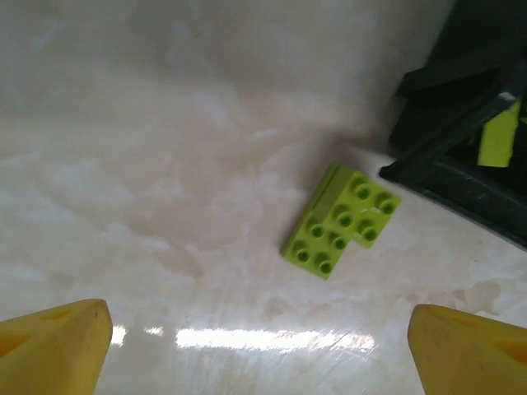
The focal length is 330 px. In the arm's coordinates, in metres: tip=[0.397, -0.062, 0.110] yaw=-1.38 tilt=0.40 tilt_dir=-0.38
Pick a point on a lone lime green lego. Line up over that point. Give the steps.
Lone lime green lego: pixel (339, 220)
Going straight down, the gripper lands at: (223, 240)
Error right in the picture ≈ 0.055 m
Error up in the picture ≈ 0.016 m
Picture right, in the arm's axes = (cos(yaw), sin(yaw)) = (cos(-1.38), sin(-1.38)) = (0.190, -0.982)
Picture up, in the arm's axes = (-sin(yaw), cos(yaw)) = (0.982, 0.190)
Move = error right * picture right + error up * picture up = 0.055 * (0.190, -0.982) + 0.016 * (0.982, 0.190) = (0.026, -0.051) m
Goal = tip + move = (0.397, -0.062) + (0.026, -0.051) = (0.423, -0.113) m
Distance to move = sqrt(0.026^2 + (-0.051)^2) = 0.057 m
Lined up before moving (within 0.02 m)? 0.057 >= 0.02, so no
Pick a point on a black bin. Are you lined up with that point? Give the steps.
Black bin: pixel (461, 176)
Going straight down, the gripper lands at: (223, 240)
Error right in the picture ≈ 0.113 m
Error up in the picture ≈ 0.039 m
Picture right, in the arm's axes = (cos(yaw), sin(yaw)) = (cos(-1.38), sin(-1.38)) = (0.190, -0.982)
Picture up, in the arm's axes = (-sin(yaw), cos(yaw)) = (0.982, 0.190)
Move = error right * picture right + error up * picture up = 0.113 * (0.190, -0.982) + 0.039 * (0.982, 0.190) = (0.060, -0.104) m
Goal = tip + move = (0.397, -0.062) + (0.060, -0.104) = (0.457, -0.166) m
Distance to move = sqrt(0.060^2 + (-0.104)^2) = 0.120 m
Lined up (within 0.02 m)? 0.120 >= 0.02, so no
